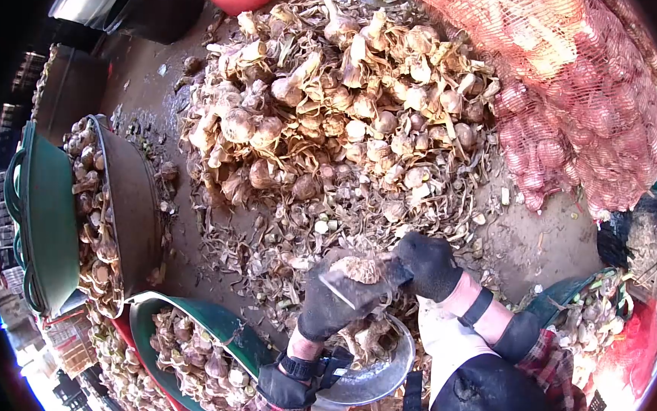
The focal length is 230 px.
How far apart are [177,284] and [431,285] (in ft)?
2.345

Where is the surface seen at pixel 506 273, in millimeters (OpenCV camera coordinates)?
(432, 163, 428)

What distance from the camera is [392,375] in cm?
43.1

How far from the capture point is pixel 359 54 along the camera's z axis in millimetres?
335

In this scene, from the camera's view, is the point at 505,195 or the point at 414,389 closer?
the point at 414,389

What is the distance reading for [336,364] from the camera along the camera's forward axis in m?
0.260

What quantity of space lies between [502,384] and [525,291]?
45.6 centimetres

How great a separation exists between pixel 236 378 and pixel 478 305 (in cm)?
54.1

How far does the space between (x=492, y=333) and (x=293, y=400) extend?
0.288 metres

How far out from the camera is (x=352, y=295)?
21.5 centimetres

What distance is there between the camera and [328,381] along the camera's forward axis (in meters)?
0.263

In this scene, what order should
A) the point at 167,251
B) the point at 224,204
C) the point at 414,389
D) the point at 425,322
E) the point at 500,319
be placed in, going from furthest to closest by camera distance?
1. the point at 167,251
2. the point at 224,204
3. the point at 425,322
4. the point at 414,389
5. the point at 500,319

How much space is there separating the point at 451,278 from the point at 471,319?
0.222ft

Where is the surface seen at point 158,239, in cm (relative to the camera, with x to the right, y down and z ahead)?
(-52.1, 10.0, 56.6)

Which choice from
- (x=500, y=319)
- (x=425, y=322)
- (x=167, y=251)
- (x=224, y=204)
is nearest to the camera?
(x=500, y=319)

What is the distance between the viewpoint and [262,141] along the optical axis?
0.350 metres

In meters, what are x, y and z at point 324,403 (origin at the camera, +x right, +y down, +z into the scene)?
(-0.018, 0.465, 0.401)

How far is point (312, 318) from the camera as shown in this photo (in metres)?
0.246

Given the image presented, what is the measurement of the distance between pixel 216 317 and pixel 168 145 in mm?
507

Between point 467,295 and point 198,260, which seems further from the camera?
point 198,260

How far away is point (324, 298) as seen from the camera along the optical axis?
0.788ft

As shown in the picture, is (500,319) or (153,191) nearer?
(500,319)

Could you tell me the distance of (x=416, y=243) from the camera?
281 millimetres
